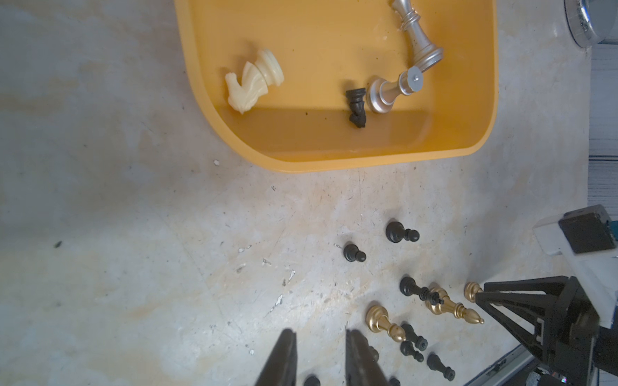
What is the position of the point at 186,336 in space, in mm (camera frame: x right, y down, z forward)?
(-87, 96, 166)

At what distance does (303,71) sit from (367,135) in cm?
7.9

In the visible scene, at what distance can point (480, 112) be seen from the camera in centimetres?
21.5

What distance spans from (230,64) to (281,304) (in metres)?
0.178

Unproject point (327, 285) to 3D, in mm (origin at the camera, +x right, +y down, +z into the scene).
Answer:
(17, 80, 213)

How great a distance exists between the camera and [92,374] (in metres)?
0.144

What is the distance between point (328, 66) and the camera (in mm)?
205

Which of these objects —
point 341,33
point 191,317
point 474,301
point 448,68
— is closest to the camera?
point 191,317

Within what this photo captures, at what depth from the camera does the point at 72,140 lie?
5.51 inches

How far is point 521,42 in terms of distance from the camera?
0.337m

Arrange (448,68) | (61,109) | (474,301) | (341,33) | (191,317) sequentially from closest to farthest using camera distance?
(61,109) → (191,317) → (341,33) → (448,68) → (474,301)

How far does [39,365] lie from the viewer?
0.134 meters

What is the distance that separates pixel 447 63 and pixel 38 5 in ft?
0.999

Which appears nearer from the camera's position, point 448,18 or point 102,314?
point 102,314

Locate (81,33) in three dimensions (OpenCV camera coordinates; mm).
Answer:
(-132, -86, 141)

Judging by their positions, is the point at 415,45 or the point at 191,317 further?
the point at 415,45

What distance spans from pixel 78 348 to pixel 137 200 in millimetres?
89

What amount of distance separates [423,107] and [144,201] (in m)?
0.267

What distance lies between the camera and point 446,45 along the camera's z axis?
23.4cm

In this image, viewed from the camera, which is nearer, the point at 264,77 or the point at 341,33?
the point at 264,77

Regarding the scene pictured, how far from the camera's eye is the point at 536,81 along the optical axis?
0.358 meters

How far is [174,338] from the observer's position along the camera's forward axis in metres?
0.163

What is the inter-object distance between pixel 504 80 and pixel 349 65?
0.839ft
